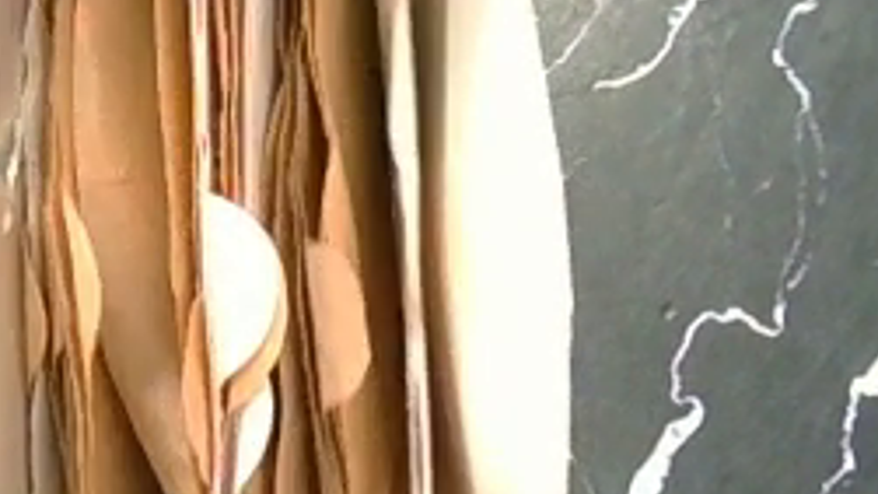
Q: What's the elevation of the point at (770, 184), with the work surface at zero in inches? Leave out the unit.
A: 0.0
